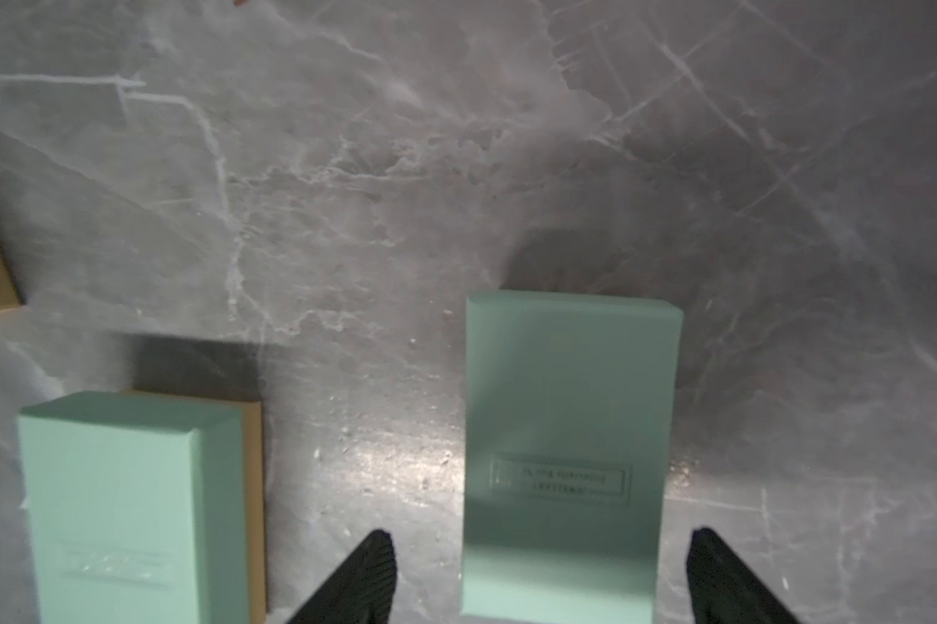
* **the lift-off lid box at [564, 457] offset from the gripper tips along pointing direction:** 1.2 cm
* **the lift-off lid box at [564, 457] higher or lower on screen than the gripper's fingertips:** higher
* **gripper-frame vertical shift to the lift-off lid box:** 1.6 cm up
